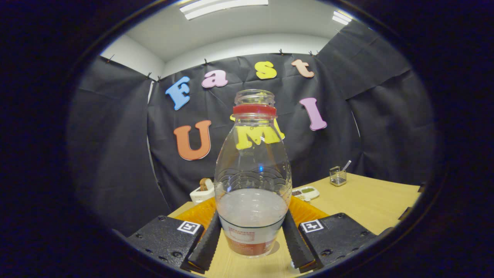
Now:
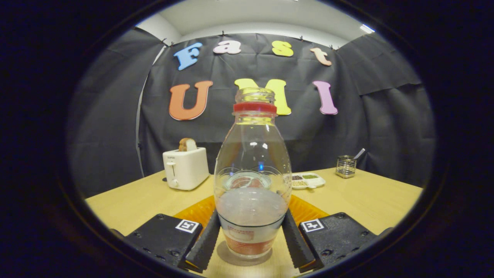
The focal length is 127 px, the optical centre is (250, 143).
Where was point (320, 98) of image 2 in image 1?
[308, 116]
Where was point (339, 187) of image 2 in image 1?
[331, 197]
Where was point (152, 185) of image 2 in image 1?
hidden
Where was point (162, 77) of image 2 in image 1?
[161, 118]
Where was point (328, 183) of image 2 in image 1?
[322, 194]
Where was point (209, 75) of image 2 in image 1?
[205, 114]
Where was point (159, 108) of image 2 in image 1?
[168, 151]
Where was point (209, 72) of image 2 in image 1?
[204, 110]
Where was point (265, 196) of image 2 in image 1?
moved
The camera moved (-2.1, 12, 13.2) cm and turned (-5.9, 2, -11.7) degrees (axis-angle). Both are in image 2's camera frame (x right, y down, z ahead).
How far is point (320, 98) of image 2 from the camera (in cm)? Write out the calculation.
In image 1: (308, 116)
Lens distortion: too large to triangulate
Depth by eye ≈ 72.1 cm
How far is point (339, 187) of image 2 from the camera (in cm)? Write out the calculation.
In image 1: (331, 197)
Lens distortion: too large to triangulate
Depth by eye ≈ 33.7 cm
